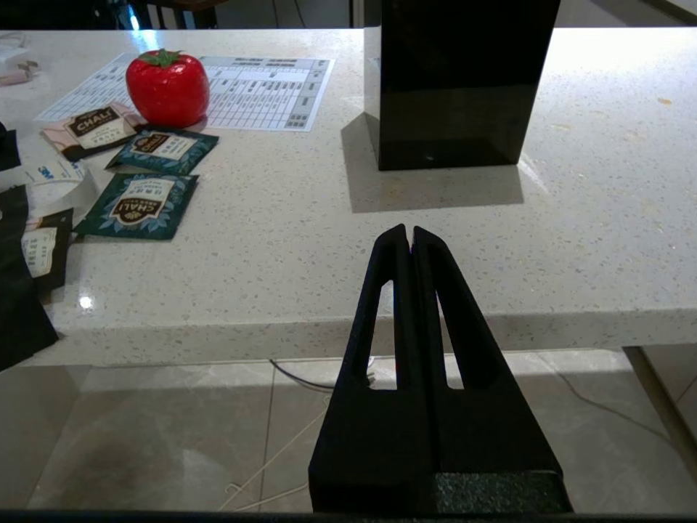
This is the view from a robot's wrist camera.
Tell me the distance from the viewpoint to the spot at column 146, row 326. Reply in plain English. The camera sees the spot at column 146, row 326 at a depth of 30.8 cm.
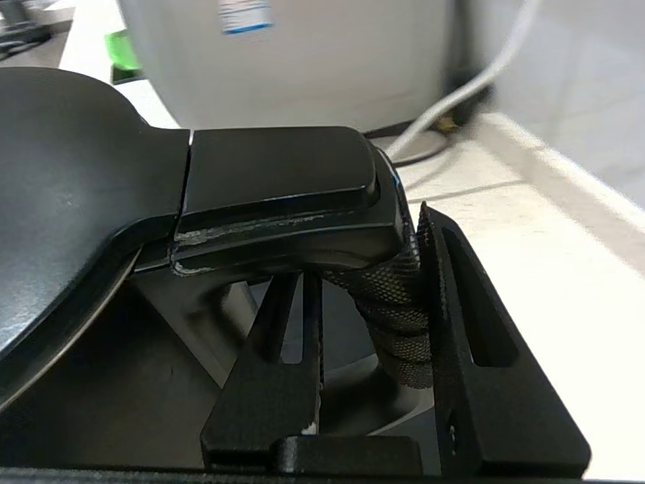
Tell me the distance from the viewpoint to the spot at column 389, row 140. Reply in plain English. The camera sees the spot at column 389, row 140 at a depth of 59.0 cm.
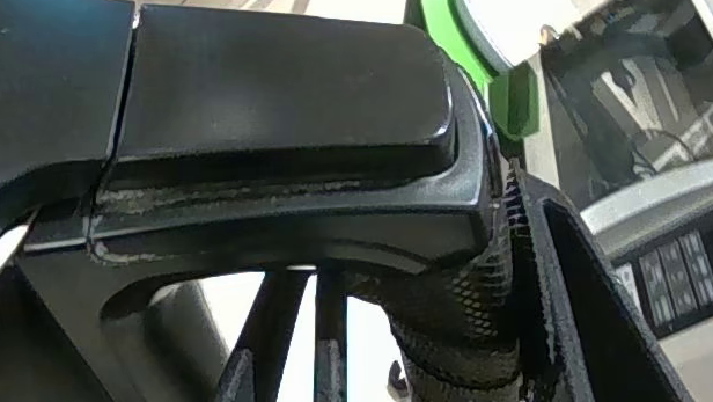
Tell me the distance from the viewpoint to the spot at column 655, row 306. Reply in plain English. The camera sees the spot at column 655, row 306 at a depth of 50.0 cm.
